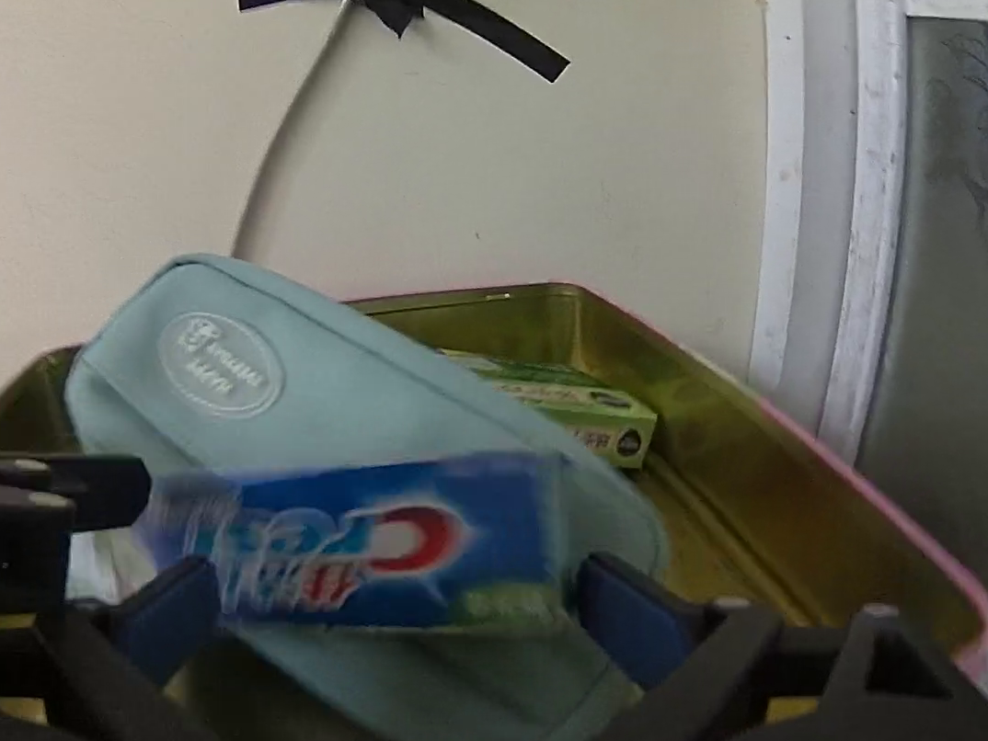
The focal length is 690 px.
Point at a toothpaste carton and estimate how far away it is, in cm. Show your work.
Position in the image: (447, 543)
Opposite edges: (346, 468), (354, 626)
Size in the image = √((354 − 346)² + (626 − 468)²) = 158 px
True size ≈ 3.2 cm
Depth = focal length × true size ÷ size in the image = 690 × 3.2 ÷ 158 = 14.0 cm
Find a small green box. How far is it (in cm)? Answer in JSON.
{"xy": [606, 418], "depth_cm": 29.6}
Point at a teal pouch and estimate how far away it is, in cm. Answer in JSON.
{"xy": [228, 365], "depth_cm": 23.1}
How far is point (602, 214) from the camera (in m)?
0.41
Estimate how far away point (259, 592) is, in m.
0.14
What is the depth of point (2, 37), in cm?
32.9
